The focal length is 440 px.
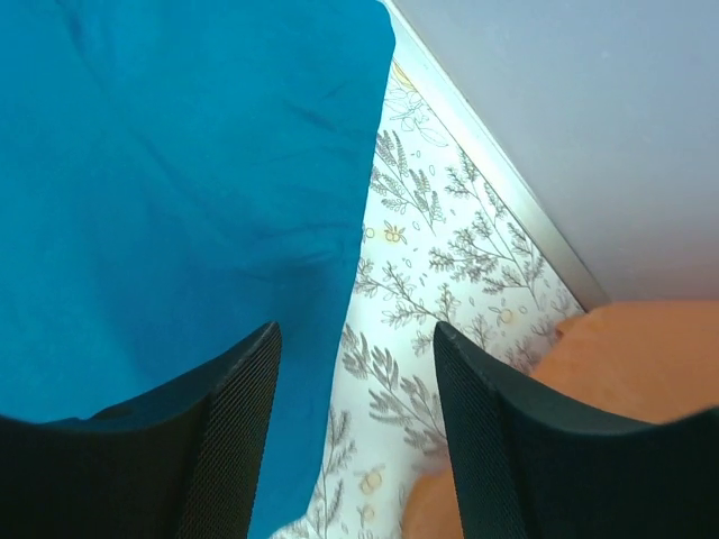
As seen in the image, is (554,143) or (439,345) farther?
(554,143)

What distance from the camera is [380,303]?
0.868 ft

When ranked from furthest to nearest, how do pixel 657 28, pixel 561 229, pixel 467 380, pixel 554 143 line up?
pixel 561 229, pixel 554 143, pixel 657 28, pixel 467 380

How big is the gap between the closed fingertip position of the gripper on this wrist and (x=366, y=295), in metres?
0.113

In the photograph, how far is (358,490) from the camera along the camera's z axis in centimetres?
25.9

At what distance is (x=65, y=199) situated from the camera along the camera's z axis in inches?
8.51

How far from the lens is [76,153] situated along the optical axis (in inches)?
8.56

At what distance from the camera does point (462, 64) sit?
276mm

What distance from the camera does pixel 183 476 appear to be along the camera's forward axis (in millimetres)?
70

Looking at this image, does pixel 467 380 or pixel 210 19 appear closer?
pixel 467 380

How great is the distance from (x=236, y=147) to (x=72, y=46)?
9.1cm

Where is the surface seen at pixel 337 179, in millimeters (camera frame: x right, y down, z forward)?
(-13, -55, 256)

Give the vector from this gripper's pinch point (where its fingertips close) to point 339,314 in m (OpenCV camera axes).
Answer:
(-0.010, 0.004, 0.107)

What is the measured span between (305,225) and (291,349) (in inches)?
2.76

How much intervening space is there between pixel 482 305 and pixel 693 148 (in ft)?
0.450

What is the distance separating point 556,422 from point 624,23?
0.662 ft

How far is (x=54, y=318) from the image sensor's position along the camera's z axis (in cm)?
21.4

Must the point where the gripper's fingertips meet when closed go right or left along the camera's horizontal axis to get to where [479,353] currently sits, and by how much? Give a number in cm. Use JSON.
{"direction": "right", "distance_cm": 3.2}

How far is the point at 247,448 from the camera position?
0.353 ft

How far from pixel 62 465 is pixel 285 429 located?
0.678 feet

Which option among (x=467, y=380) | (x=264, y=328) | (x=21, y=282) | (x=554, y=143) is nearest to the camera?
(x=467, y=380)

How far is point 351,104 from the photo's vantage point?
0.259m

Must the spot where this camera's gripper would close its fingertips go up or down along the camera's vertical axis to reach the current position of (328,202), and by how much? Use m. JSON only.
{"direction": "up", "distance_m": 0.060}

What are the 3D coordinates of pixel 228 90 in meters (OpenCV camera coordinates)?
(-0.071, -0.100, 0.238)

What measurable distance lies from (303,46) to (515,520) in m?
0.254

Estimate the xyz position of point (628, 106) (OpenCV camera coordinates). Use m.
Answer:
(0.133, -0.084, 0.217)

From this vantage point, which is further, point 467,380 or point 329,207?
point 329,207
